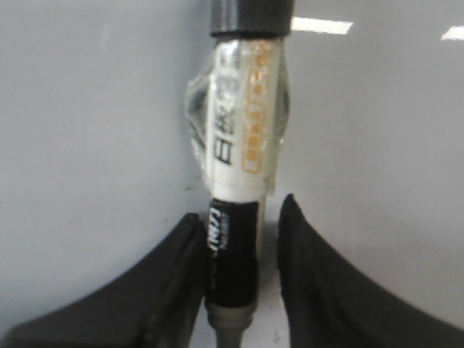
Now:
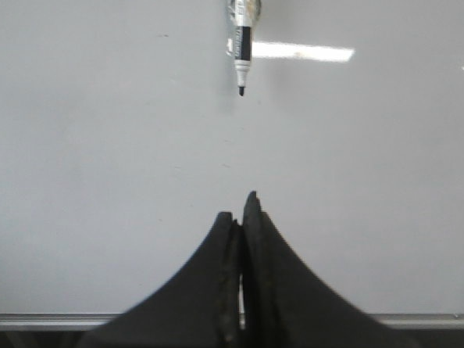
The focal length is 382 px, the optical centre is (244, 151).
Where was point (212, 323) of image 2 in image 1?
on the gripper
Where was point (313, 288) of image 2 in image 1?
on the gripper
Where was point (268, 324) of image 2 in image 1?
on the gripper
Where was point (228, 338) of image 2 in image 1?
on the gripper
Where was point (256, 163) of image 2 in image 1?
out of view
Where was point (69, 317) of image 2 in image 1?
out of view
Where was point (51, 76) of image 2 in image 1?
out of view
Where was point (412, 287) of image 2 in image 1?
out of view
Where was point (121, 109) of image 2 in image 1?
out of view
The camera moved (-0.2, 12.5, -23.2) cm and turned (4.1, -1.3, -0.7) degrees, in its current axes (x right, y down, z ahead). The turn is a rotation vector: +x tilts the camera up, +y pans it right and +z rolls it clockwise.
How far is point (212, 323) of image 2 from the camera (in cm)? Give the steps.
Same point in image 1: it moves with the camera, so can't triangulate
Depth ≈ 6.0 cm
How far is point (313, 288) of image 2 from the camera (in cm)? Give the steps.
Same point in image 1: it moves with the camera, so can't triangulate
Depth ≈ 7.6 cm
